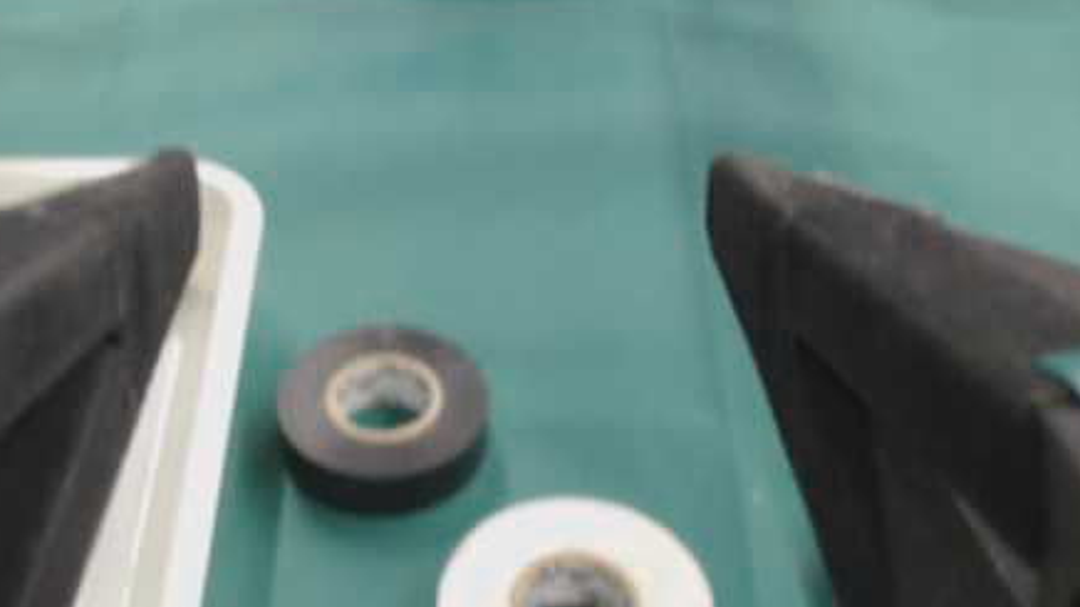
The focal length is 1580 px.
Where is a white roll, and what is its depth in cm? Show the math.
Pixel: (556, 558)
Edge pixels: (442, 578), (704, 578)
Span in pixels = 704 − 442 = 262 px
Real span ≈ 7.4 cm
Distance = focal length × real span / span in pixels = 1580 × 7.4 / 262 = 44.6 cm
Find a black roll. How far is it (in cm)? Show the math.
Pixel: (402, 459)
Edge pixels: (281, 418), (486, 418)
Span in pixels = 486 − 281 = 205 px
Real span ≈ 6.4 cm
Distance = focal length × real span / span in pixels = 1580 × 6.4 / 205 = 49.3 cm
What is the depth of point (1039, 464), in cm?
9.7
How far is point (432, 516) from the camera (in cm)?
48.4
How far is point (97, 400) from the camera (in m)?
0.14
